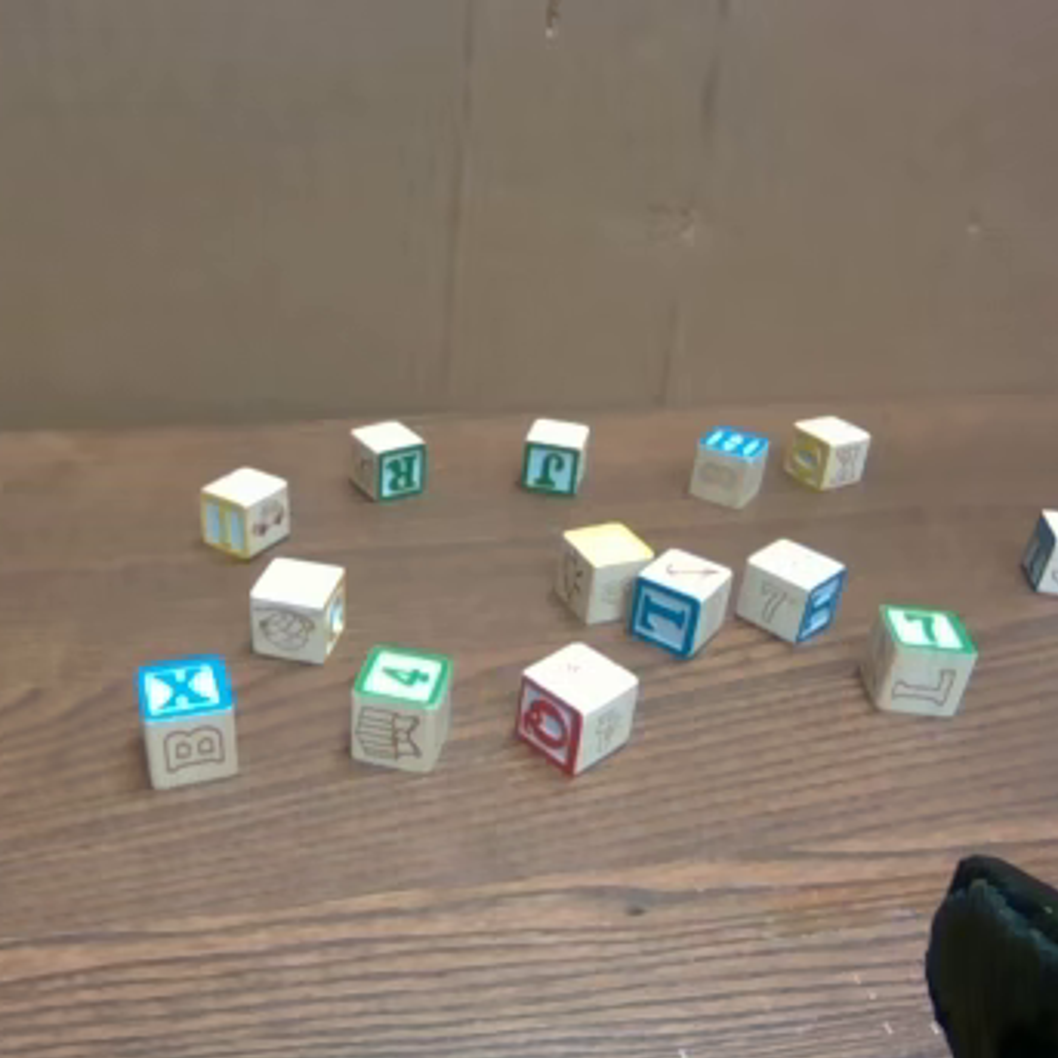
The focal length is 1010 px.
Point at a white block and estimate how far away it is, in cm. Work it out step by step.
Location: (297, 590)
Edge pixels: (297, 559), (297, 658)
Size in the image = 658 - 559 = 99 px
Real size ~ 4.0 cm
Depth = focal length * real size / size in the image = 1010 * 4.0 / 99 = 40.8 cm
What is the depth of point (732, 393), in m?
0.676
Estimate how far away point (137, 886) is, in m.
0.307
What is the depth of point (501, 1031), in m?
0.270
